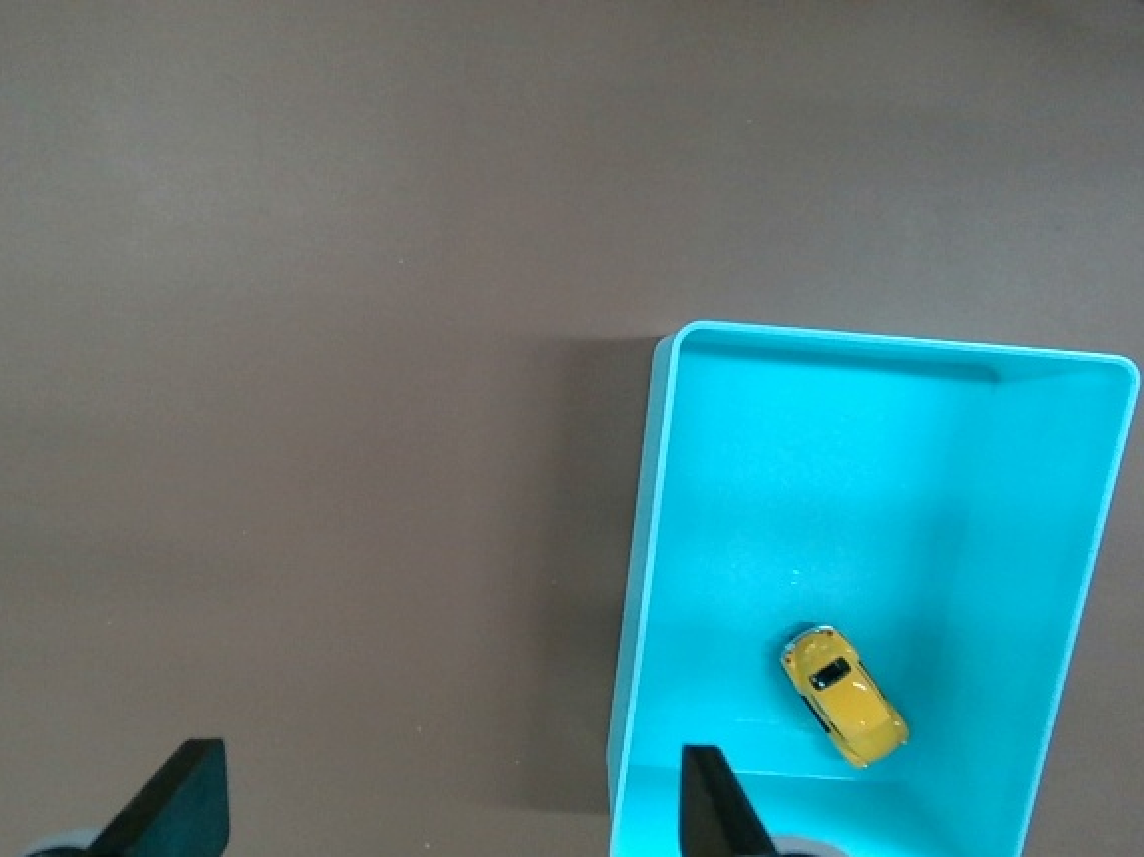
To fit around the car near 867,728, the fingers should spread 0.044 m.
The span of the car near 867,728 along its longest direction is 0.095 m.
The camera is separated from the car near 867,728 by 0.495 m.
